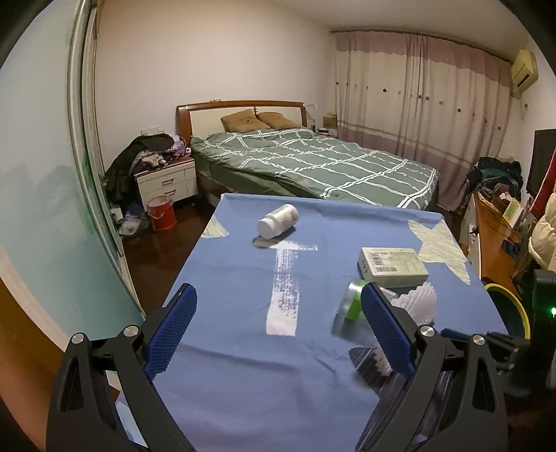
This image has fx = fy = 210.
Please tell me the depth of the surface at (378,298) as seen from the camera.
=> I'd estimate 0.09 m.
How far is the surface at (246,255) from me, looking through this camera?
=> I'd estimate 0.38 m.
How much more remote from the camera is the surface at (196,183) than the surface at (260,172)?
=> 0.66 m more distance.
